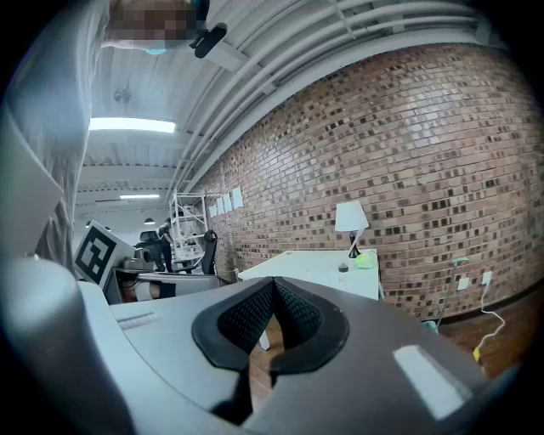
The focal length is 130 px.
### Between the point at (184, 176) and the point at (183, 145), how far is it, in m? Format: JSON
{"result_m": 1.218}

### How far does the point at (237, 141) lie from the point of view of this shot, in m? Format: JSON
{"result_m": 1.766}

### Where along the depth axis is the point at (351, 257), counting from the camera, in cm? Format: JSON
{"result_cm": 74.5}

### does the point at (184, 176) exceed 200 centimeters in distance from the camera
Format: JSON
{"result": true}

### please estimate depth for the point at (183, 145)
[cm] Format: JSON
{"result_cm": 191.3}

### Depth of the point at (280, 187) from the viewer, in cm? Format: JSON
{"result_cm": 130.7}

